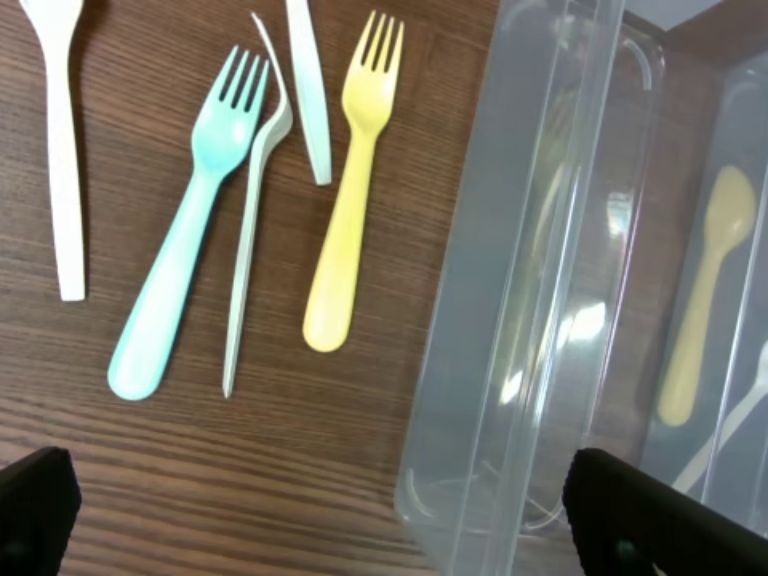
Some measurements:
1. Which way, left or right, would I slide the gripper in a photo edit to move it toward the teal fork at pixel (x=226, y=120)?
left
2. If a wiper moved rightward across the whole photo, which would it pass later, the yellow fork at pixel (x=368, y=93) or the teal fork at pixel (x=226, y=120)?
the yellow fork
